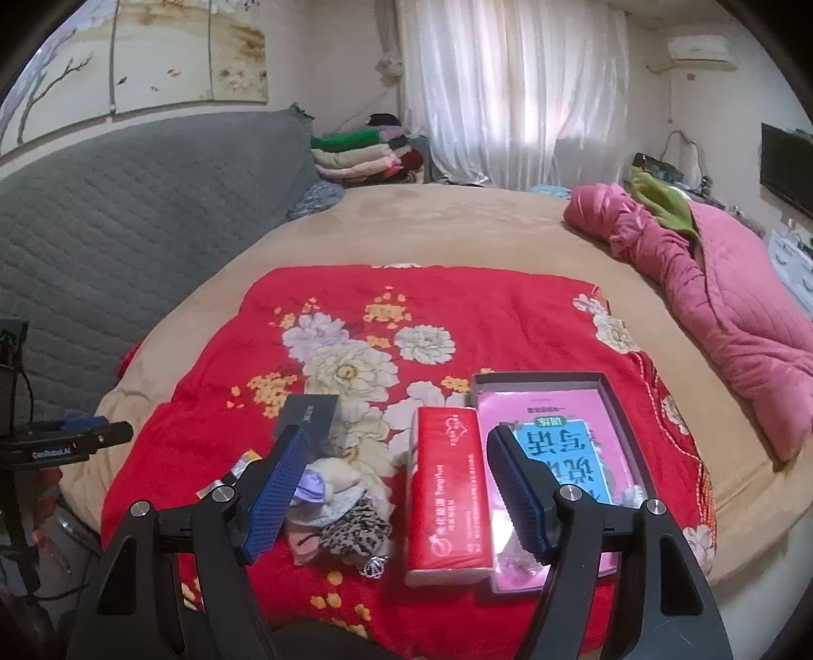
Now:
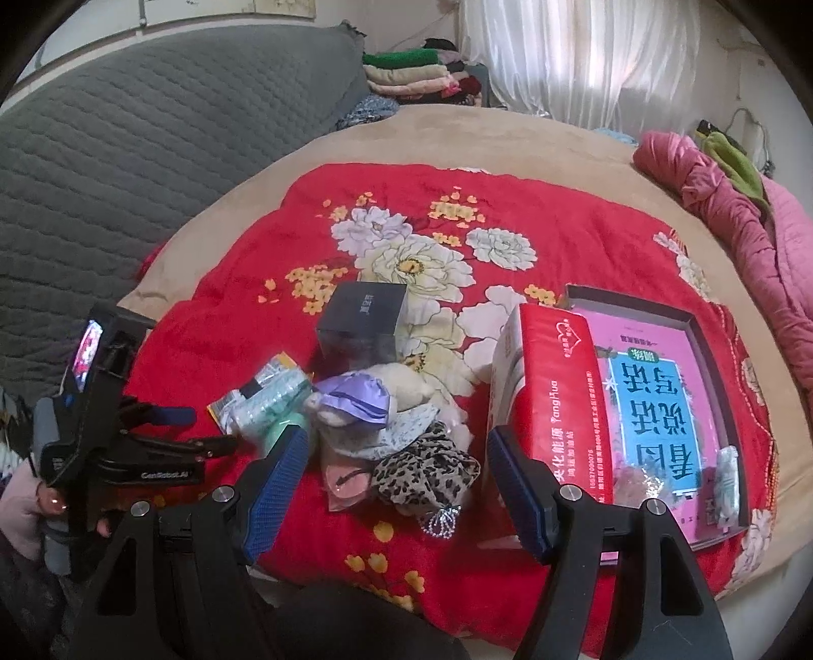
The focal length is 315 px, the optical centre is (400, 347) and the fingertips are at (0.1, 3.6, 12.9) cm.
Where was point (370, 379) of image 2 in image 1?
[311, 473]
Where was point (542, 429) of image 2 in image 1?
[428, 502]
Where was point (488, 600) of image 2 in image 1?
[423, 626]
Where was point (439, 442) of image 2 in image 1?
[363, 512]
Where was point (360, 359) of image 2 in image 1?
[308, 454]
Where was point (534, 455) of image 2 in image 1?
[421, 520]
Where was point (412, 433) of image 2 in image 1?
[344, 507]
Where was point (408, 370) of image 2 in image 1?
[342, 462]
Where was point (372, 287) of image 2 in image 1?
[313, 399]
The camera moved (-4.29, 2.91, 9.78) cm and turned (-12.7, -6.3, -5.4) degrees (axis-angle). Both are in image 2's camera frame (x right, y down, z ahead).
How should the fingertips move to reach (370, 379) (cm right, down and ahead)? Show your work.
In image 1: (311, 473)
Lens distortion: too large to triangulate
Estimated depth ≈ 21.6 cm
Right of the camera = (x - centre x) * depth / focal length = (370 - 400) * 21.6 / 315 = -2.1 cm
Down from the camera = (y - centre y) * depth / focal length = (379 - 347) * 21.6 / 315 = 2.2 cm
Offset = (right, down, depth) - fingertips = (-2.1, 2.2, 21.6) - (0.1, 3.6, 12.9) = (-2.2, -1.4, 8.7) cm
Between the fingers? no
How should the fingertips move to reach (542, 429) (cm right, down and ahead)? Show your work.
In image 1: (428, 502)
Lens distortion: too large to triangulate
Estimated depth ≈ 17.2 cm
Right of the camera ≈ 8.6 cm
Down from the camera ≈ 5.0 cm
Offset = (right, down, depth) - fingertips = (8.6, 5.0, 17.2) - (0.1, 3.6, 12.9) = (8.5, 1.4, 4.3) cm
Between the fingers? no
